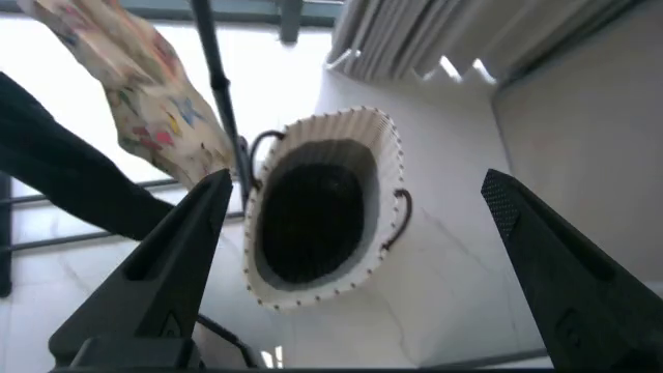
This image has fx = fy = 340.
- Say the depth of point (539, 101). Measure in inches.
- The camera is 52 in from point (539, 101).
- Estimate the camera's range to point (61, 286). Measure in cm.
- Roughly 104 cm.
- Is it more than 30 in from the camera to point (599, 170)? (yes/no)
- yes
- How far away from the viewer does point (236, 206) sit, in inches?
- About 47 in from the camera.
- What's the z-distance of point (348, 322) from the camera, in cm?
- 120 cm from the camera.
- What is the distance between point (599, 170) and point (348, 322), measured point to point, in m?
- roughly 1.02 m
